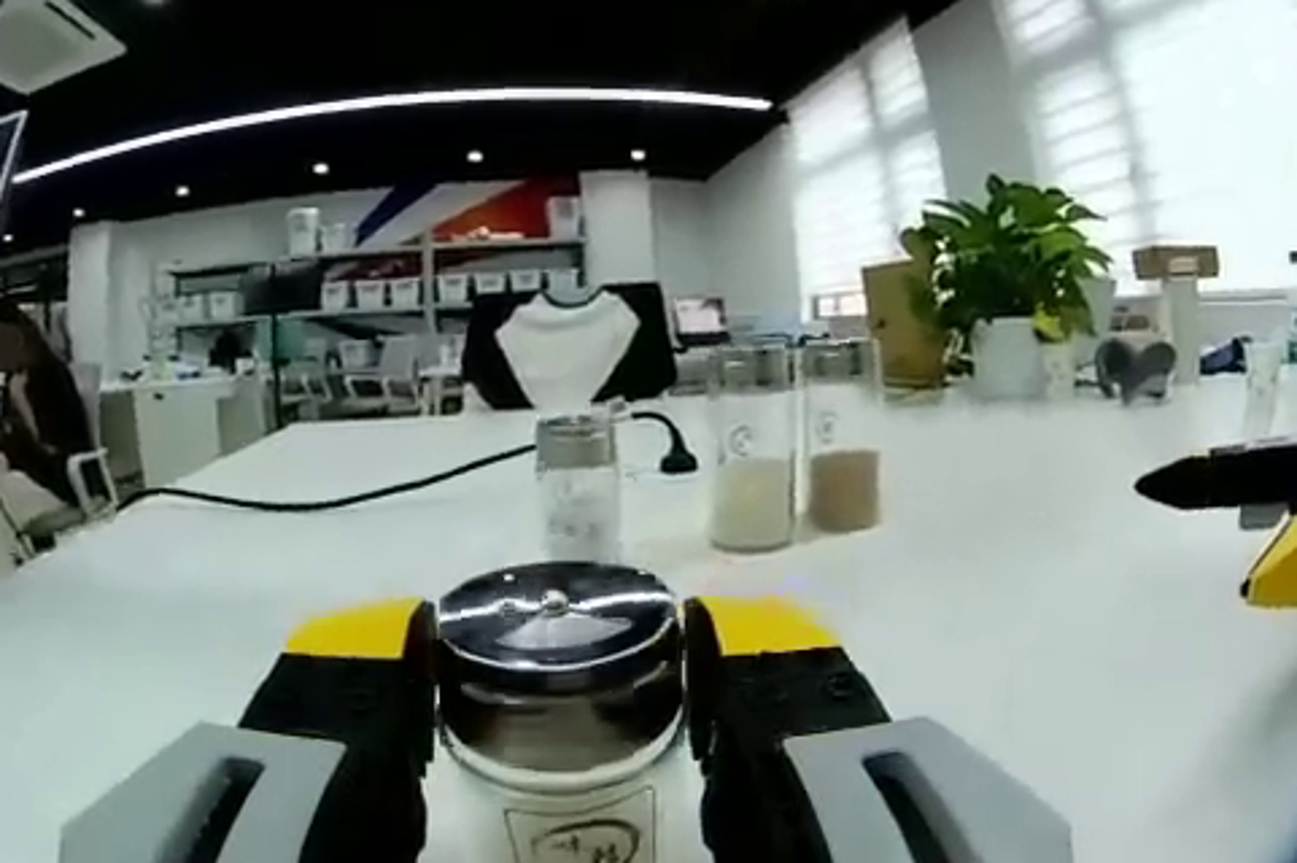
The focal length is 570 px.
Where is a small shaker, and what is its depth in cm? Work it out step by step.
Position in the image: (578, 484)
Edge pixels: (537, 489), (618, 485)
Apparent span = √((618 − 537)² + (489 − 485)²) = 81 px
Real span ≈ 4.3 cm
Depth = focal length × real span ÷ apparent span = 570 × 4.3 ÷ 81 = 30.3 cm
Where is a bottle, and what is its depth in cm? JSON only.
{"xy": [559, 786], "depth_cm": 7.2}
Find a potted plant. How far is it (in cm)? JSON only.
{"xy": [1007, 271], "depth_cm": 67.6}
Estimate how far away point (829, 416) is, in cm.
32.8
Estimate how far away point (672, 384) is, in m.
1.16
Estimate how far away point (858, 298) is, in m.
3.41
